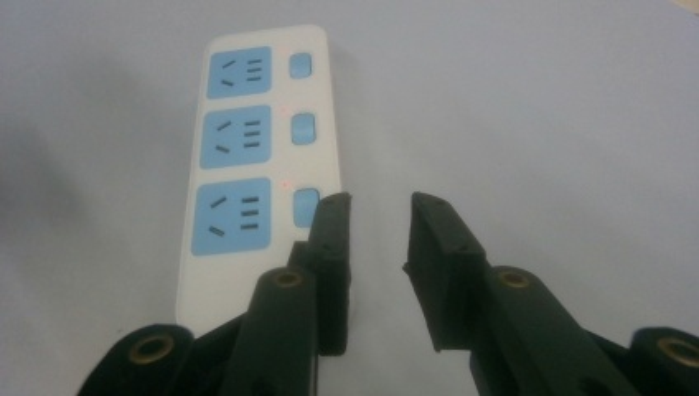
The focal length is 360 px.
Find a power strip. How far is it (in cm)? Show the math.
Position in the image: (266, 167)
Endpoints: (191, 173), (340, 189)
Apparent span = √((340 - 191)² + (189 - 173)²) = 150 px
Real span ≈ 7.1 cm
Distance = focal length × real span / apparent span = 360 × 7.1 / 150 = 17.0 cm
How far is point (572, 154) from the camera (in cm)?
19.1
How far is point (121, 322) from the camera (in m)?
0.17
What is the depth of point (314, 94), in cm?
18.4
